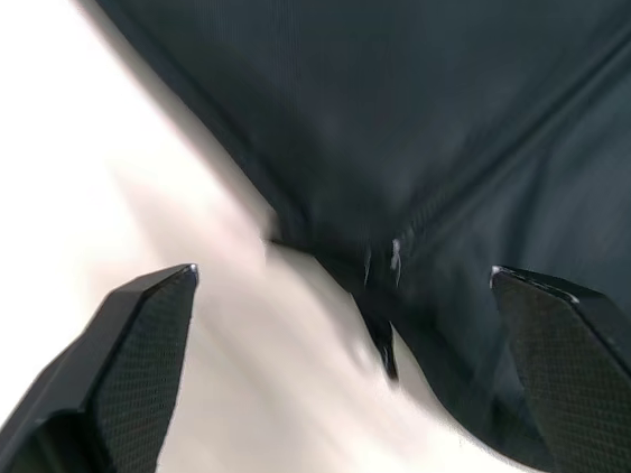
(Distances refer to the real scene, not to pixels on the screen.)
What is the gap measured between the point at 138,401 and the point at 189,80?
14.9 cm

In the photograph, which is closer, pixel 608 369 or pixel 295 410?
pixel 608 369

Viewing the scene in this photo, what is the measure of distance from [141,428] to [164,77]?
0.16 meters

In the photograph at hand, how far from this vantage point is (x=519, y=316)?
9.2 centimetres

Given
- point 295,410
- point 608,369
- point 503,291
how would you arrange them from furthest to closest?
1. point 295,410
2. point 503,291
3. point 608,369

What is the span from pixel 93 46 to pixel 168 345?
0.543 feet

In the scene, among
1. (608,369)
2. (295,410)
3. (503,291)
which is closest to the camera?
(608,369)

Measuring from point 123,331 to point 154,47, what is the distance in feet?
0.53

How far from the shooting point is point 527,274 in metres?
0.09

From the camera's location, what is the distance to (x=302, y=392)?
0.14 meters

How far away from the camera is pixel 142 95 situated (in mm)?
180

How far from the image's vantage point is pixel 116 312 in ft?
0.23

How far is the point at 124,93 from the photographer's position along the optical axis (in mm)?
181

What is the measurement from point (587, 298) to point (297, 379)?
0.298ft

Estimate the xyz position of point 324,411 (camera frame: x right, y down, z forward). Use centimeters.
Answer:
(0.3, 5.5, 13.9)

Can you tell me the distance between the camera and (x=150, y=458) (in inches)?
2.81

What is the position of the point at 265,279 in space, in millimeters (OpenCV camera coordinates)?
(-17, 15, 151)

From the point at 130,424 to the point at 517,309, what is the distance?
0.08 metres

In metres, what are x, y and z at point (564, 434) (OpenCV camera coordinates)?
(0.043, 0.034, 0.077)

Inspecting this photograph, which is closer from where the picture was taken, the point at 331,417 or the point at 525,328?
the point at 525,328

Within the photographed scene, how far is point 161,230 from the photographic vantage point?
0.534 feet

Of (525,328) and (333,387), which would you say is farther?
(333,387)

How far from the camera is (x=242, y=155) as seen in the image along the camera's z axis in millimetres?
171
